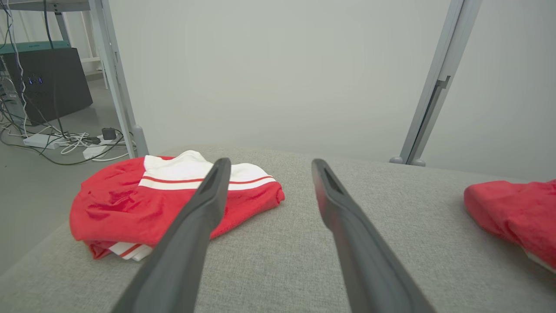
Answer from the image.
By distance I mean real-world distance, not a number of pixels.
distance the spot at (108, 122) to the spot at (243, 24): 138 centimeters.
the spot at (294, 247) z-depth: 22 centimeters.
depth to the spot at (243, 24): 60 centimeters.
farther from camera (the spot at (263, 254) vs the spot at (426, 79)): The spot at (426, 79).
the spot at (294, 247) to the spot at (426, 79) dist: 61 centimeters.
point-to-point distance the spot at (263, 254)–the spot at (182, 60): 68 centimeters.
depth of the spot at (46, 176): 96 centimeters.
